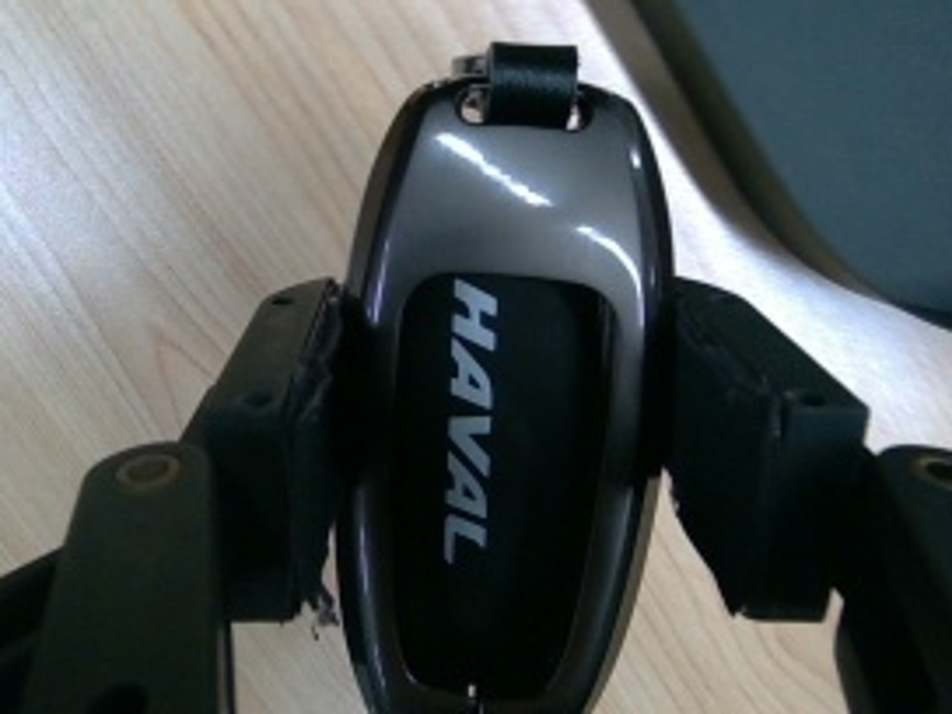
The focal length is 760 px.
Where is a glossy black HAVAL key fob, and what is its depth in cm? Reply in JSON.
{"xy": [509, 267], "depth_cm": 8.6}
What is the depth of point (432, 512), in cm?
9.0
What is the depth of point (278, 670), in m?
0.223
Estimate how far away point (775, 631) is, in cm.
21.7
